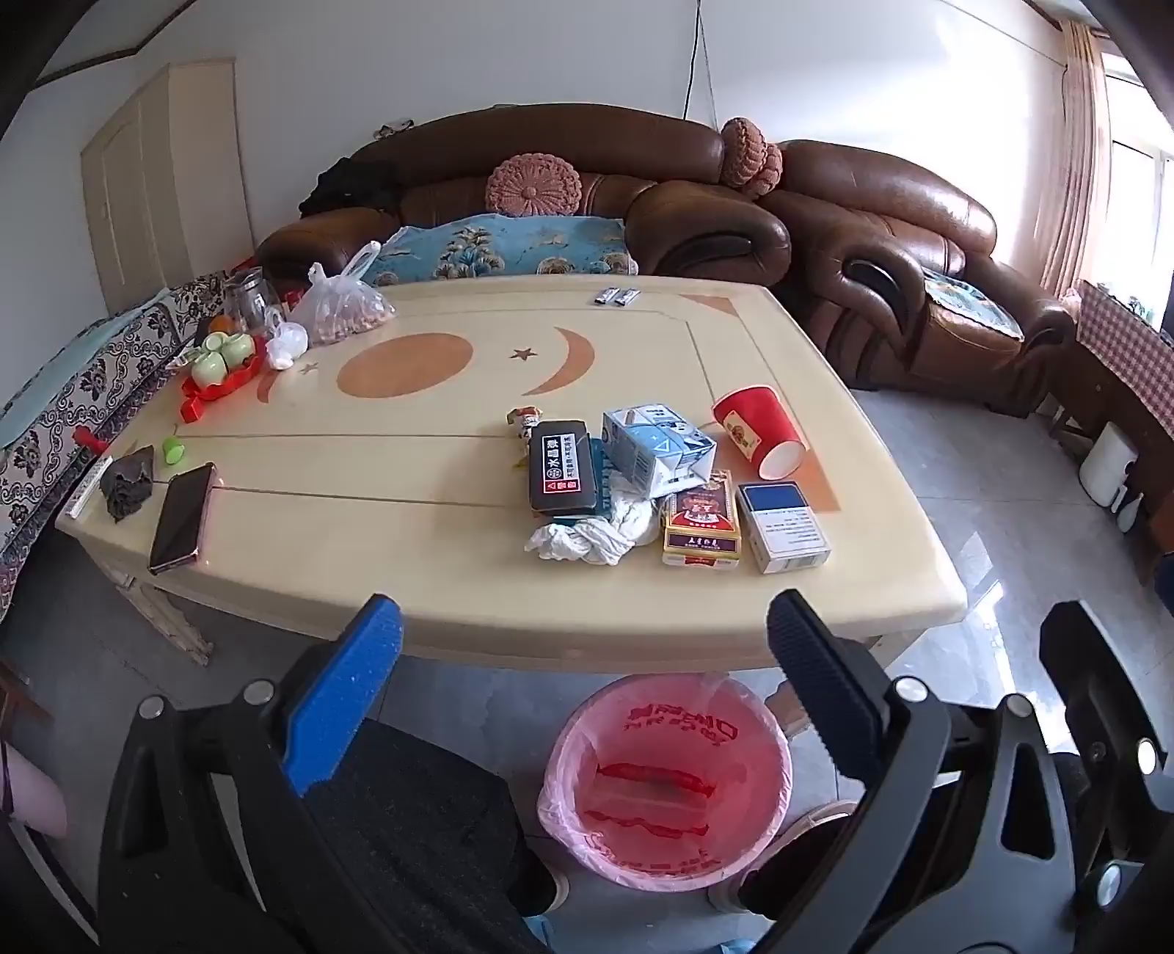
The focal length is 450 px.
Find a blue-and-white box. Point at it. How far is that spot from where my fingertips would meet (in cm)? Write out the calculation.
Where the fingertips would meet: pixel (586, 590), depth: about 13.1 cm
Blue-and-white box: pixel (662, 455), depth: about 33.9 cm
Forward = object depth - fingertip depth = 33.9 - 13.1 = 20.8 cm
Right of the fingertips: about 5.7 cm
Down from the fingertips: about -4.8 cm
Straight-line distance = sqrt(forward^2 + right^2 + down^2) = sqrt(20.8^2 + 5.7^2 + (-4.8)^2) = 22.1 cm
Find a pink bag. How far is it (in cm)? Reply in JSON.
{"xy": [666, 789], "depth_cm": 56.0}
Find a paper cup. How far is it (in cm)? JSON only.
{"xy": [752, 415], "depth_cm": 41.4}
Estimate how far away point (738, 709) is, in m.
0.441
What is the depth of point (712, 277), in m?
1.216
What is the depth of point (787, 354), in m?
0.627
